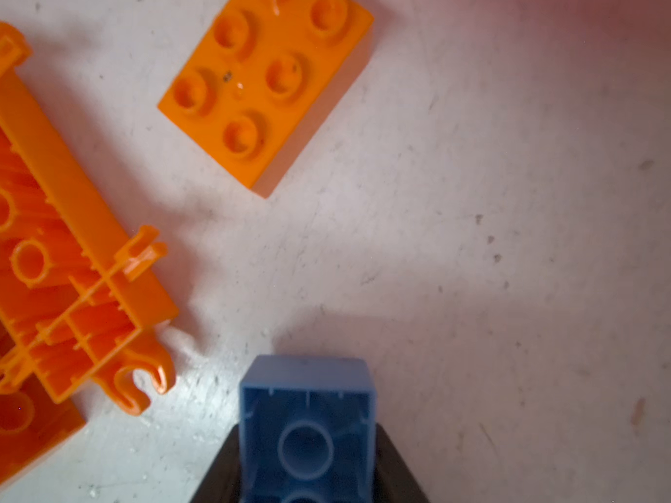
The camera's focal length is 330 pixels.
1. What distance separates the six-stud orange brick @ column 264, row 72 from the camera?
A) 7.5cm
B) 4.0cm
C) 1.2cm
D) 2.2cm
A
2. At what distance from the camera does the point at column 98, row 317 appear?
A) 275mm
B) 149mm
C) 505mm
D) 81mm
D
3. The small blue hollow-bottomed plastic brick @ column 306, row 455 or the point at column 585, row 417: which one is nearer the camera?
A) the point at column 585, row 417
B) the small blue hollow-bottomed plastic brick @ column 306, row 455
B
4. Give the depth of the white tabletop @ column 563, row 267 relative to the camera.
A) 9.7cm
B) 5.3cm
A
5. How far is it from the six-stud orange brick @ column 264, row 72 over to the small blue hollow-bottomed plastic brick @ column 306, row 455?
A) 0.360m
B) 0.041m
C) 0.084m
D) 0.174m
C
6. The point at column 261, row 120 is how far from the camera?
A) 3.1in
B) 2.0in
A
